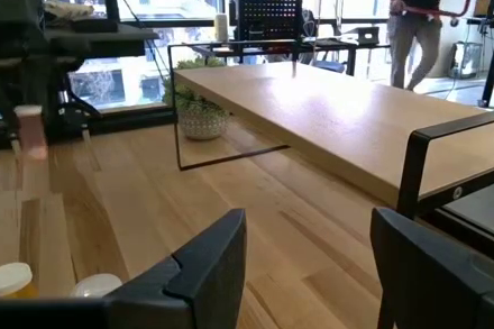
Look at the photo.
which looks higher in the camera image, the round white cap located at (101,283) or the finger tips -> the finger tips
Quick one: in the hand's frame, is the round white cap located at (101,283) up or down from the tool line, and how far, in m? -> 0.11 m down
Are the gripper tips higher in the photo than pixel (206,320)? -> yes
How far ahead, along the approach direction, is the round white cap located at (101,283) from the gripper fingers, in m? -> 0.11 m
